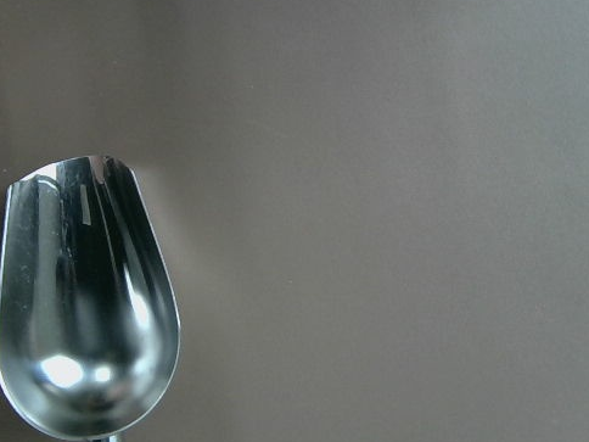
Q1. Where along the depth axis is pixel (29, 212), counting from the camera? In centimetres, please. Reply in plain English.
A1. Pixel (29, 212) lies at roughly 30.3 cm from the camera.

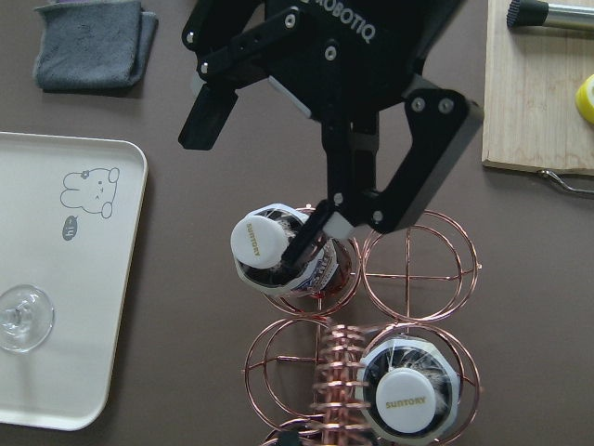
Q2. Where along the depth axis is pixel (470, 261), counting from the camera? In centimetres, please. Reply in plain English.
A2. Pixel (470, 261) lies at roughly 45.8 cm from the camera.

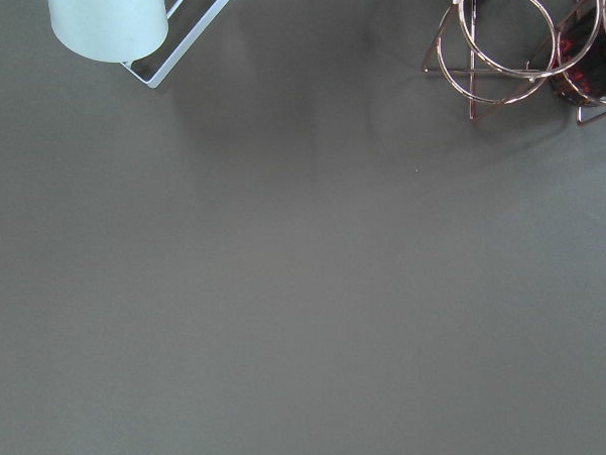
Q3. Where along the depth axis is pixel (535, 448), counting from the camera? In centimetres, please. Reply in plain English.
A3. Pixel (535, 448) lies at roughly 38.8 cm from the camera.

